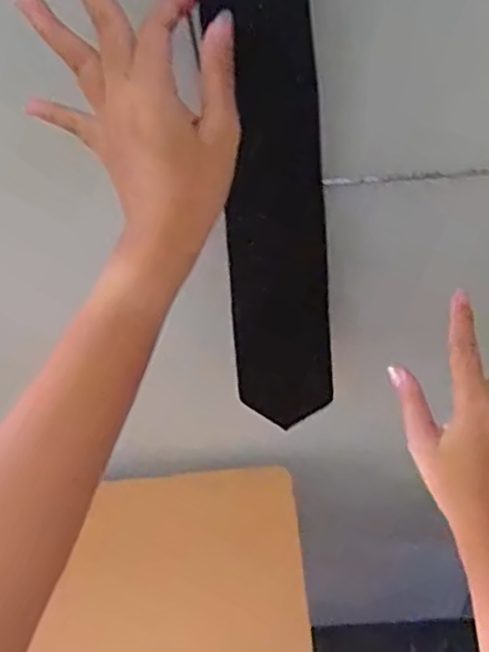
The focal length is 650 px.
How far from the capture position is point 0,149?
2.485ft

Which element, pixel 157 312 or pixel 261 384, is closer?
pixel 157 312

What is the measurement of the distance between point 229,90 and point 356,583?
33.61 inches

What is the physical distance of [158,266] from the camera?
12.52 inches

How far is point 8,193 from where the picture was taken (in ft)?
2.603

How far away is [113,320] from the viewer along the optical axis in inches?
12.27

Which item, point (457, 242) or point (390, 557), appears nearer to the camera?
point (457, 242)

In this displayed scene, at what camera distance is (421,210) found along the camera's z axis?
53.7 cm

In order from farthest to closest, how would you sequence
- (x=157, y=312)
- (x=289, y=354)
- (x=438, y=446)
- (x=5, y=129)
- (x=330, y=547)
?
(x=330, y=547) > (x=5, y=129) > (x=289, y=354) > (x=438, y=446) > (x=157, y=312)

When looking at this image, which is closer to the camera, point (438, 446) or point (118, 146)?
point (118, 146)

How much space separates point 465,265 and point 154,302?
323 mm

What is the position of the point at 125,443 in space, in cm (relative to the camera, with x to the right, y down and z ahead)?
(-11.9, 11.8, 65.2)

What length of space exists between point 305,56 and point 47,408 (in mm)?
229

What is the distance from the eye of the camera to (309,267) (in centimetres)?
45.7

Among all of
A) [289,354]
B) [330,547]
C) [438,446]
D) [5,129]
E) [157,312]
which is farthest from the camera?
[330,547]

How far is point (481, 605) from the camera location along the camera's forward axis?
13.43 inches

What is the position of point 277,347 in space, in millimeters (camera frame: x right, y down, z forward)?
(26, 17, 508)

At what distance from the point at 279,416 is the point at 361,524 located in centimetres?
49.1

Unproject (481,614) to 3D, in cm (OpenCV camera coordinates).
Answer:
(12.8, 15.5, 33.9)

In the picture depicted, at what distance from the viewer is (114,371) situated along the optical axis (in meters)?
0.318

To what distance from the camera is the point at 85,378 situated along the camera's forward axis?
308 mm

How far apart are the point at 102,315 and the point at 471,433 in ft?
0.703

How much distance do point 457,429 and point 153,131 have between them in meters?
0.231
